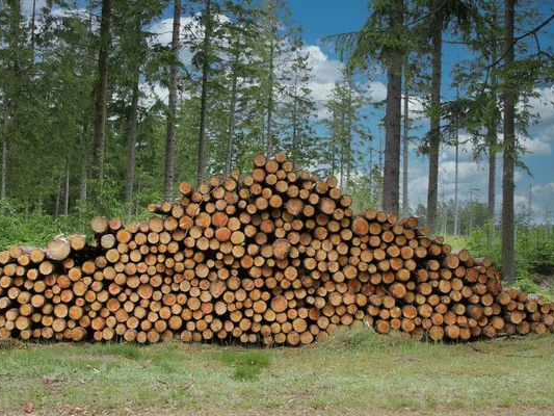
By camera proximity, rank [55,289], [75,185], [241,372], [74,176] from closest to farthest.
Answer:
[241,372], [55,289], [74,176], [75,185]

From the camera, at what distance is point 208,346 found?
8600mm

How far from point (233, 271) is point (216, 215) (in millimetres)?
898

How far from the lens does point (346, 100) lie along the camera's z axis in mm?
38440

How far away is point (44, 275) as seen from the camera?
339 inches

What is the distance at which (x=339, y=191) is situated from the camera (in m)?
8.78

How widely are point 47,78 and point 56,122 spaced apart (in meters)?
1.54

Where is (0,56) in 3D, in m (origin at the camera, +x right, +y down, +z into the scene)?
(-9.29, -5.08, 19.18)

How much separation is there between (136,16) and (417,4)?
27.2ft

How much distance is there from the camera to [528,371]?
22.6 ft

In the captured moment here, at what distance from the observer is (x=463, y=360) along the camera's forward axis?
7672 millimetres

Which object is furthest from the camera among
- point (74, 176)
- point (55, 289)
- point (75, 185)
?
point (75, 185)

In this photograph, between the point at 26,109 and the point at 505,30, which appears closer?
the point at 505,30

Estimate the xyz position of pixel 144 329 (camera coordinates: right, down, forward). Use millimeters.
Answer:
(-2003, 1838, 8654)

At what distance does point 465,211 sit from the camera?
252ft

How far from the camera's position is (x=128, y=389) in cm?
582

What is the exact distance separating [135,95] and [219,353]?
12734mm

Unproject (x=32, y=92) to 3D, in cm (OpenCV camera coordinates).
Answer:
(-854, -405, 1996)

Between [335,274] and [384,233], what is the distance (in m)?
1.00

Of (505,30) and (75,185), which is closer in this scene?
(505,30)

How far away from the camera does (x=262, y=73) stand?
26583mm

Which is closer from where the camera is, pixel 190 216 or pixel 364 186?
pixel 190 216

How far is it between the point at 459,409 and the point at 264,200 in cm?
423
